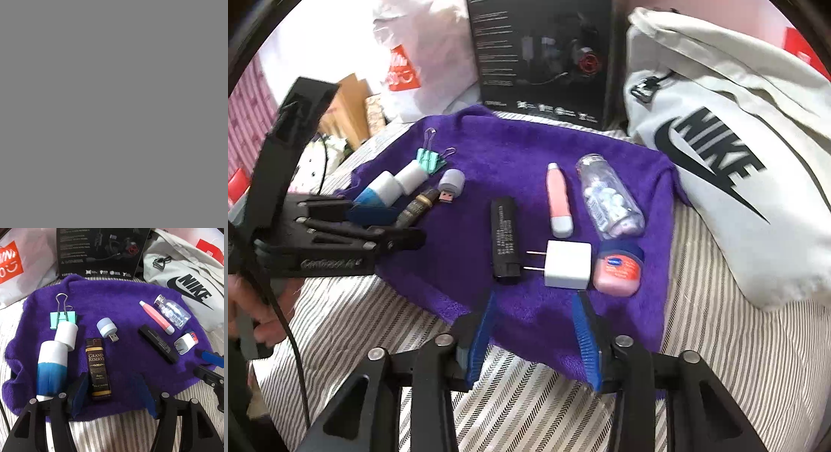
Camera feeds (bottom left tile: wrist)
Which lies at the greater depth: the purple towel @ [111, 305] or the green clip @ [63, 317]? Answer: the purple towel
Which lies at the greater depth: the blue bottle @ [52, 367] or the white roll @ [66, 335]? Answer: the white roll
Can you tell whether the lighter @ [98, 367] is broader than 0.9 cm? Write 1 for yes and 0 for no. Answer: 1
Judging by the image, how wide do you think the USB lamp @ [106, 328] is (cm)? Answer: 2.3 cm
How far is the blue bottle @ [52, 367] to the USB lamp @ [106, 328] (cm)? Answer: 8.1 cm
